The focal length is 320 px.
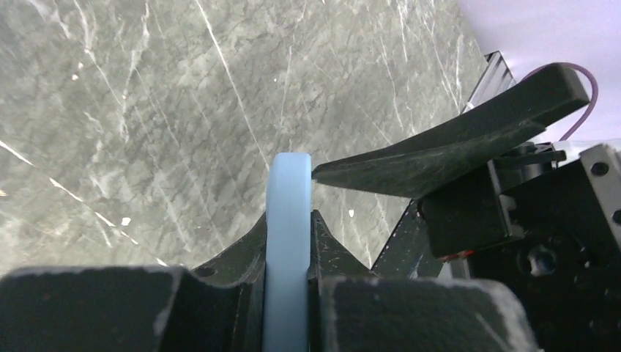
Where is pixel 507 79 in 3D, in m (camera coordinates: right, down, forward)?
(0.393, -0.196, 0.624)

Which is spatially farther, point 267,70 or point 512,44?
point 512,44

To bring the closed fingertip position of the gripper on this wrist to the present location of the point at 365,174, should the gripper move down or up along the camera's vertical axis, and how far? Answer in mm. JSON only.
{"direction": "up", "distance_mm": 19}

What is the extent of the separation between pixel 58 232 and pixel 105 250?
35 millimetres

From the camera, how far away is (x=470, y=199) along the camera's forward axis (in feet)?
0.549

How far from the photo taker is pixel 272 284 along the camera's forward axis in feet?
0.254

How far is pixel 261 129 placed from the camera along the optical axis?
1.094 ft

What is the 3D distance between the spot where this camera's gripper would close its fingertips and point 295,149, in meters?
0.212

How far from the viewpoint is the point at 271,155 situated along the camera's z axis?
0.338 m

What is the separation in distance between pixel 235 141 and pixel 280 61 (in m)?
0.106

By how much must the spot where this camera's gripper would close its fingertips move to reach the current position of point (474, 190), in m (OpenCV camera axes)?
(0.093, -0.011, 0.016)

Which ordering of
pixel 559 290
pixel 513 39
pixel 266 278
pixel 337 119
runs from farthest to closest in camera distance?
1. pixel 513 39
2. pixel 337 119
3. pixel 559 290
4. pixel 266 278

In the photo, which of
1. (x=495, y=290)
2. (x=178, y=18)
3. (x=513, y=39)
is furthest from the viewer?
(x=513, y=39)

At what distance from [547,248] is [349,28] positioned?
1.155ft

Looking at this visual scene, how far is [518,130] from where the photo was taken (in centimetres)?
13.3

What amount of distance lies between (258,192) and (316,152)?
0.087m

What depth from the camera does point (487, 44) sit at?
0.606 meters

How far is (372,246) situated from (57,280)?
0.400 meters

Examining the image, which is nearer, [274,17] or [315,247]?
[315,247]

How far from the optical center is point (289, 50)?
1.171 feet

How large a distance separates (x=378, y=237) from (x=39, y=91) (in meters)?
0.376

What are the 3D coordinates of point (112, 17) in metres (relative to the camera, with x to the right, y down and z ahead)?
(-0.167, -0.135, 0.264)

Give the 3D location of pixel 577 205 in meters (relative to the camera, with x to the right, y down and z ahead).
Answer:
(0.114, 0.012, 0.133)

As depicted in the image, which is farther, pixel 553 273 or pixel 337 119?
pixel 337 119

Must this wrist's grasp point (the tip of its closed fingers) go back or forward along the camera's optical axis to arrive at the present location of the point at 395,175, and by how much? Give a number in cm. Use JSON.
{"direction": "forward", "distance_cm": 1.9}

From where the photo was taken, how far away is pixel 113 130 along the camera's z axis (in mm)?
261

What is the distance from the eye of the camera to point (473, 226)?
0.535 feet
